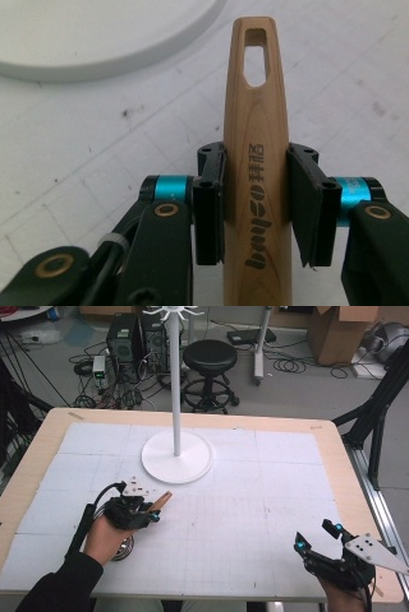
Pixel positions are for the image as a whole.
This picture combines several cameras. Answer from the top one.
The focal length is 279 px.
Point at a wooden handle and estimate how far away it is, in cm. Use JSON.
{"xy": [255, 139], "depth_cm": 8.5}
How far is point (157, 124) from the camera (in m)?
0.156
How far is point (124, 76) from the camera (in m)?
0.170
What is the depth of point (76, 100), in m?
0.162
